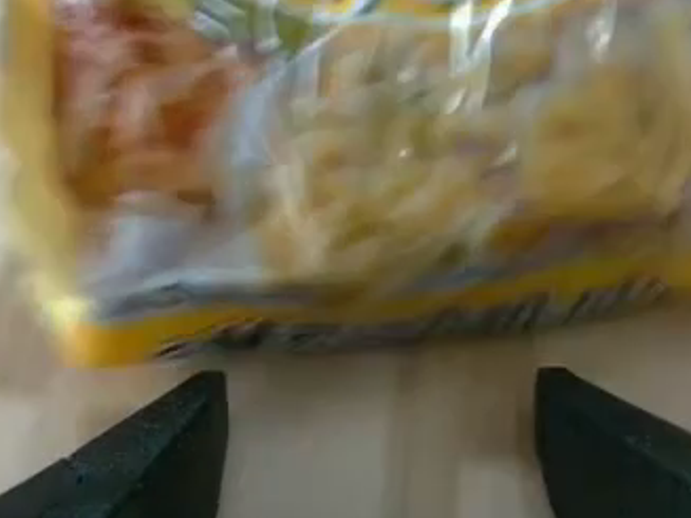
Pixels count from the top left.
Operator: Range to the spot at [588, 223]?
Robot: The spot at [588, 223] sits 9.1 centimetres from the camera.
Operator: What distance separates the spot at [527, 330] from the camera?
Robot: Looking through the camera, the spot at [527, 330] is about 10.9 centimetres away.
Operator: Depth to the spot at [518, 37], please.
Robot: The spot at [518, 37] sits 9.3 centimetres from the camera.
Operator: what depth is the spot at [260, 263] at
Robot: The spot at [260, 263] sits 8.7 centimetres from the camera.
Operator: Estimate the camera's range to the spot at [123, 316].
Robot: The depth of the spot at [123, 316] is 8.9 centimetres.
